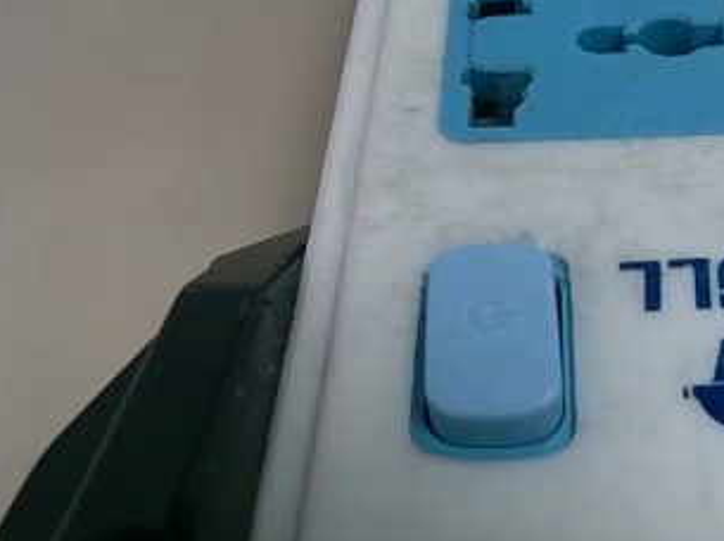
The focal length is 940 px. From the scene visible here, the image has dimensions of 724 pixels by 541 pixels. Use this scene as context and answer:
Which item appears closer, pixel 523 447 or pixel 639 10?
pixel 523 447

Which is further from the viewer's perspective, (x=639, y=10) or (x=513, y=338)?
(x=639, y=10)

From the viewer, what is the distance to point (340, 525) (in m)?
0.068

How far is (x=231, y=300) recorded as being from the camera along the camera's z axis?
0.257 feet

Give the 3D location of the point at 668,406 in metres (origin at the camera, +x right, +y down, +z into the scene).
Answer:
(0.023, 0.010, 0.069)

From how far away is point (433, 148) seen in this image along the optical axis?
9.0cm

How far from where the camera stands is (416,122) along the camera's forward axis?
9.4 cm

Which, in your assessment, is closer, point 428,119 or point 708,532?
point 708,532

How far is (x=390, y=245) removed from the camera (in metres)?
0.083

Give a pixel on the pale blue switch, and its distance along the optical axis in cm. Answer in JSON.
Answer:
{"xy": [492, 349], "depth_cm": 7.1}

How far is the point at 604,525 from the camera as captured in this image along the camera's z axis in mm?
65

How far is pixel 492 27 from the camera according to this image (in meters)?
0.102

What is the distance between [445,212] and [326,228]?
11 millimetres

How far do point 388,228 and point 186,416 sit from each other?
0.026m

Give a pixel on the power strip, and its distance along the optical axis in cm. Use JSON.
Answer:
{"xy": [613, 164], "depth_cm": 8.5}

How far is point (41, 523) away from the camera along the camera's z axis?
0.065 metres

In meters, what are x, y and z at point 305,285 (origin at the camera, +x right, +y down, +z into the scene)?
(-0.005, 0.001, 0.082)

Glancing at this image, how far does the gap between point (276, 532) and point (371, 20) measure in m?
0.061

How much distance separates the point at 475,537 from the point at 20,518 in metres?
0.030
